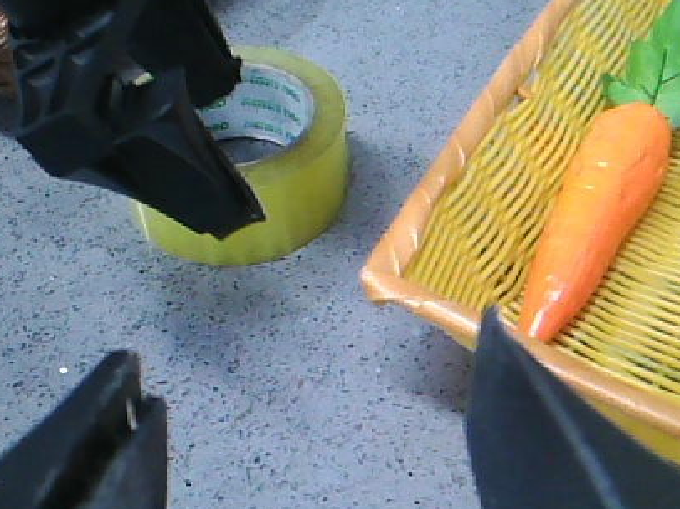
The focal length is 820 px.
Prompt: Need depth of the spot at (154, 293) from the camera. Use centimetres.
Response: ~36.9 centimetres

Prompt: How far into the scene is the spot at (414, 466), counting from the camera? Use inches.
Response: ~12.4 inches

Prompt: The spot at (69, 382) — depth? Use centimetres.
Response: ~33.7 centimetres

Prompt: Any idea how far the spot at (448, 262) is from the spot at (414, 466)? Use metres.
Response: ~0.076 metres

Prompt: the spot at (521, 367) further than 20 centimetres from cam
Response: No

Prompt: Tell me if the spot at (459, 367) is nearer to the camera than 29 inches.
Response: Yes

